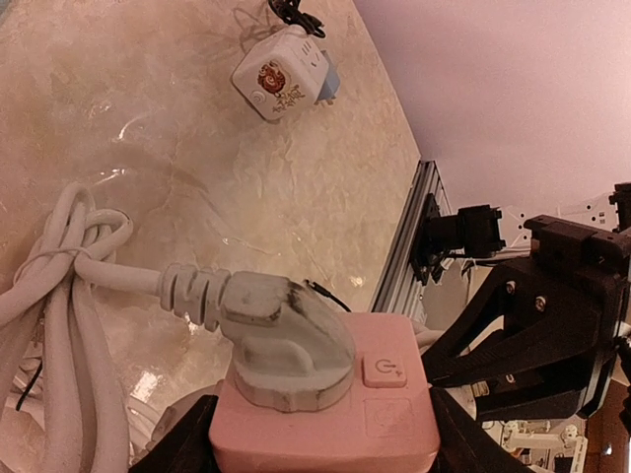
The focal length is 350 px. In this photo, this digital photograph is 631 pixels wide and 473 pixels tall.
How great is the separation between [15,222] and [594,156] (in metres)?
0.894

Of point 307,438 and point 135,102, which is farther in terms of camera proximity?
point 135,102

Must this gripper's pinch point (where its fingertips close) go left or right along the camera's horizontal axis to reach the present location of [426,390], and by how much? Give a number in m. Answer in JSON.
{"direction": "right", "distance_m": 0.030}

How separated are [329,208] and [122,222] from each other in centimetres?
22.9

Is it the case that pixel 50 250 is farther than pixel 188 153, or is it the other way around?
pixel 188 153

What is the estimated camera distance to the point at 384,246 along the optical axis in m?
0.470

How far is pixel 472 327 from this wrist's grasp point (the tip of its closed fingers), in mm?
84

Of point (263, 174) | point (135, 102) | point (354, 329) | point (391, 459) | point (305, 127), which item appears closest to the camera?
point (391, 459)

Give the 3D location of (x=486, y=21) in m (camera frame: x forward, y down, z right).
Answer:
(0.488, -0.386, 0.304)

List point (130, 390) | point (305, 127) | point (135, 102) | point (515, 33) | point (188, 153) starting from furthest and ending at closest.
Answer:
point (515, 33)
point (305, 127)
point (188, 153)
point (135, 102)
point (130, 390)

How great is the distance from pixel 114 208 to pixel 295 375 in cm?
15.6

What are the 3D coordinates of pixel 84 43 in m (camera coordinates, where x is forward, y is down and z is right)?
(0.161, -0.121, -0.145)

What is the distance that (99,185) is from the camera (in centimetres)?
17.2

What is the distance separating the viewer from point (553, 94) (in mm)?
528

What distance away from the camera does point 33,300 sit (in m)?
0.124

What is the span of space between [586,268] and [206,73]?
278 mm

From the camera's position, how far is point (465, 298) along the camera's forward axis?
0.867m

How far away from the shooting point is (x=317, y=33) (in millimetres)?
338

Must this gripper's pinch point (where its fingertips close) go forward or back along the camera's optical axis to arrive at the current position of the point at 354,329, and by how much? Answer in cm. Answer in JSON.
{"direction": "forward", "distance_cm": 2.0}

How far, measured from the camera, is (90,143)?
0.168 metres

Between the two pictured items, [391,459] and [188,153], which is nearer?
[391,459]

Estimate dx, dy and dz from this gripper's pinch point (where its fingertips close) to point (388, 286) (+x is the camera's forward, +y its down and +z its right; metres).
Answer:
(0.376, 0.017, 0.098)

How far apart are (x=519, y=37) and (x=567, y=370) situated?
608 millimetres

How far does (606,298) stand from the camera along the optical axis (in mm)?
103

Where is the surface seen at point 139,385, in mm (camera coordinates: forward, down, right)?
(177, 89, -105)

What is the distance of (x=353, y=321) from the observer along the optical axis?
0.118 m

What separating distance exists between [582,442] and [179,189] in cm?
115.5
